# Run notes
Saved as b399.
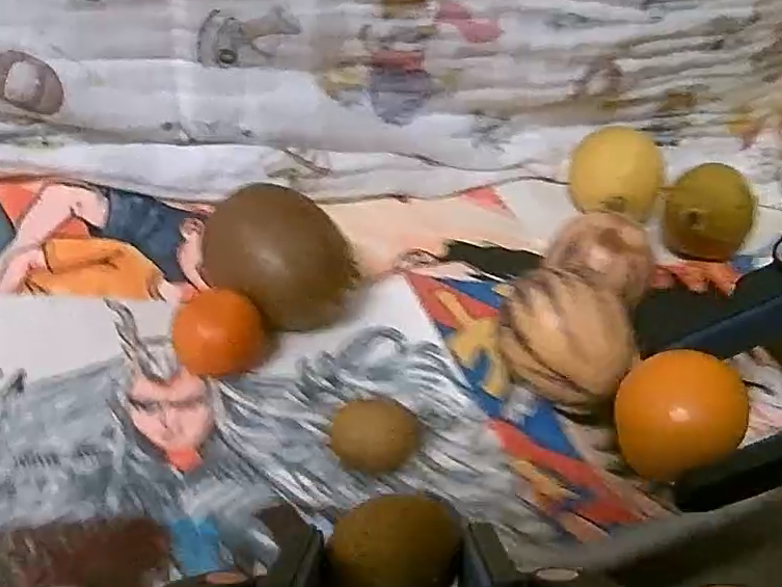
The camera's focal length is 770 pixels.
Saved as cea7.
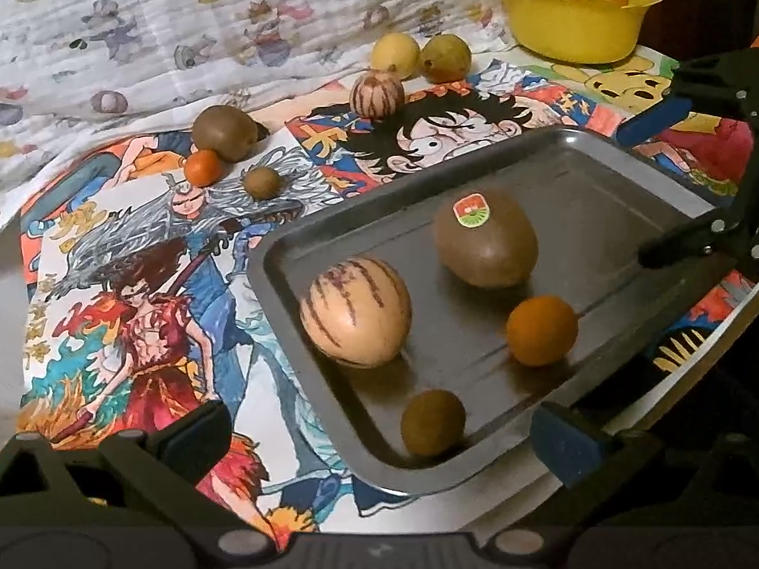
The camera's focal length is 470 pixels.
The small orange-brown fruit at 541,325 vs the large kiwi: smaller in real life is the small orange-brown fruit.
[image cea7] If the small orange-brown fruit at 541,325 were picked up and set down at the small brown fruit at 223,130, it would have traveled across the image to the left.
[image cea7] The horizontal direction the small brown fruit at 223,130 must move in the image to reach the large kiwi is right.
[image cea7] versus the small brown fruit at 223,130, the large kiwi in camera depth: closer
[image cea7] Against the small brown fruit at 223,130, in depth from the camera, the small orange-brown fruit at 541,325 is closer.
